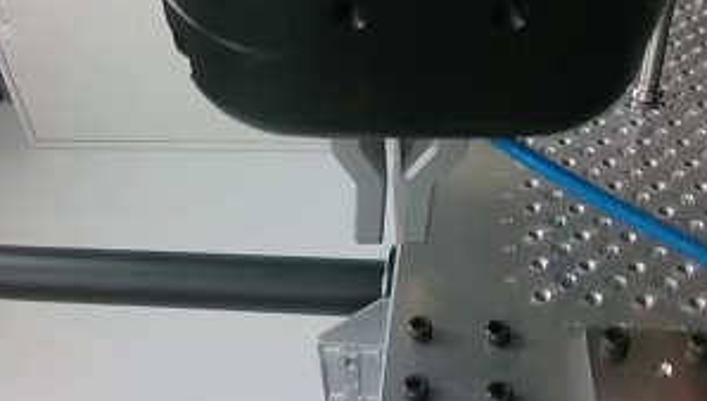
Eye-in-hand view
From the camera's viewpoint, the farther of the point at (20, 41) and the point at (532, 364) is the point at (20, 41).
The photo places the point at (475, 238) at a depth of 13.3 inches.
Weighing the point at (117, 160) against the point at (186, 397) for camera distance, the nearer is the point at (186, 397).
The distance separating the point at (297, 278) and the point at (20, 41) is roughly 56.3 inches.
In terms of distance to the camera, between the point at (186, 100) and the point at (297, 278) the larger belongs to the point at (186, 100).
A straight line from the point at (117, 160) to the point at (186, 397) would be 28.7 inches long.
